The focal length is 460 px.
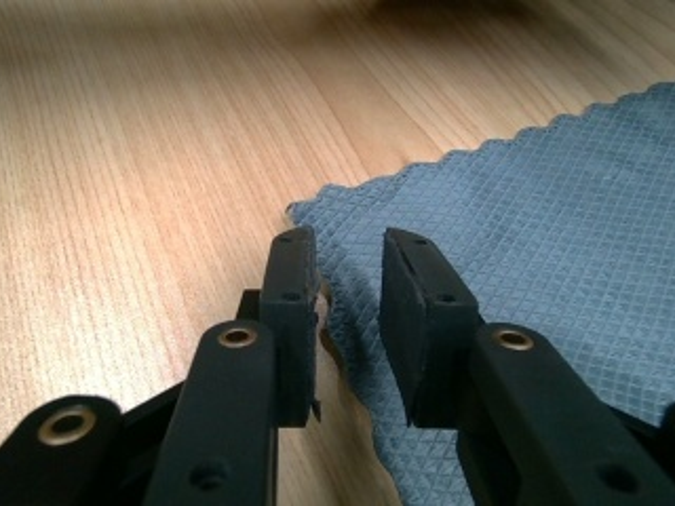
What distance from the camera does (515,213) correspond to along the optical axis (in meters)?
0.131

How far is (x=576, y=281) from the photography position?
12.2cm

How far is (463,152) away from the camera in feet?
0.463

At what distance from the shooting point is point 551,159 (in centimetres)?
14.2

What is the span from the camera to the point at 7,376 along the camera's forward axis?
0.099 m

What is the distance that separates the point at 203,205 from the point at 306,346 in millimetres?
68

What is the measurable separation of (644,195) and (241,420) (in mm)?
137

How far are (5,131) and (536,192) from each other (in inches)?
6.28

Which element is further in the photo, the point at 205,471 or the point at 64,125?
the point at 64,125

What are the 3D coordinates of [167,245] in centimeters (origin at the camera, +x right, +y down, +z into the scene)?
(-4.5, -0.2, 11.8)

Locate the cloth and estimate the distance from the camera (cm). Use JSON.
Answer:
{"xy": [604, 230], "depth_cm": 13.1}

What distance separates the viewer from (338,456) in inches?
3.81

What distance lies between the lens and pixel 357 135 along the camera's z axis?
142 millimetres

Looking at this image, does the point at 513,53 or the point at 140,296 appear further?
the point at 513,53

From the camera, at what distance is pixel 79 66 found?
0.148 meters

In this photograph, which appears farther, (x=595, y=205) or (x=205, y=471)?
(x=595, y=205)

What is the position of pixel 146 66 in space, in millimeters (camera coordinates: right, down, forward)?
(-64, -63, 151)

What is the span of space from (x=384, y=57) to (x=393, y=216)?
67 millimetres
